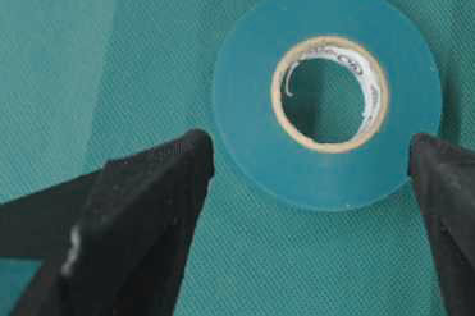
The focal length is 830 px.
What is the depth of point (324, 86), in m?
0.274
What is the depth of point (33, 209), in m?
0.103
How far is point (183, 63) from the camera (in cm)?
26.7
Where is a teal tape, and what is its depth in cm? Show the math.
Location: (307, 177)
Edge pixels: (266, 189), (383, 0)
Size in the image = sqrt((383 - 266)**2 + (189 - 0)**2) = 222 px
Actual size ~ 7.1 cm
Depth = focal length * actual size / size in the image = 830 * 7.1 / 222 = 26.5 cm
